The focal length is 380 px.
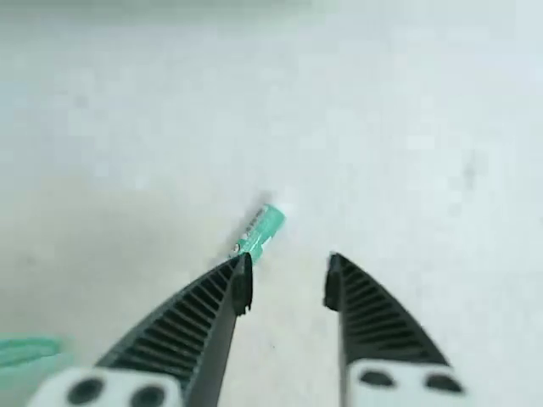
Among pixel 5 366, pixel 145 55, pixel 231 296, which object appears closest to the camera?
pixel 231 296

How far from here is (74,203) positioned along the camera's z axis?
31.4 cm

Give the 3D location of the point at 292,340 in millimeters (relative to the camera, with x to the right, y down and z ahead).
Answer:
(8, 101, 284)

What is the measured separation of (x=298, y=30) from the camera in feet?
1.255

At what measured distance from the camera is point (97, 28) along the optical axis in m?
0.383

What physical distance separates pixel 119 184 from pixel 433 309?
0.897ft

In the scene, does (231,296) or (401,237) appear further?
(401,237)

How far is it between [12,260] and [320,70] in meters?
0.306

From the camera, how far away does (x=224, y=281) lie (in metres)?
0.120

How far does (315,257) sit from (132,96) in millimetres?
223

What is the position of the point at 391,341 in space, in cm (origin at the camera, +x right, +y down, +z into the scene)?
(2.6, 3.2, 9.0)

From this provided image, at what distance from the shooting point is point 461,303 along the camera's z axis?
0.299 metres

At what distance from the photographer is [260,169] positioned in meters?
0.326

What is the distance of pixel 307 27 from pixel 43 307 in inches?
13.32

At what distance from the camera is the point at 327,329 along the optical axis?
0.941ft

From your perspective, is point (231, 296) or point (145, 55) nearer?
point (231, 296)

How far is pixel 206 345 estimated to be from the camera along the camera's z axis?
0.091 m

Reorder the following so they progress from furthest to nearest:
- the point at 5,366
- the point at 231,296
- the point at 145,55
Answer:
the point at 145,55 > the point at 5,366 > the point at 231,296

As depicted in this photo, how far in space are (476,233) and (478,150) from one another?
7.4 cm

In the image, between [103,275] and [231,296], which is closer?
[231,296]

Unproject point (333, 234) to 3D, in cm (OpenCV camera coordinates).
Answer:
(4.2, 2.5, 30.5)

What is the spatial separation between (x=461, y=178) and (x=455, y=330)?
4.86 inches

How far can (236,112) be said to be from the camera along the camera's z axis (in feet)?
1.138
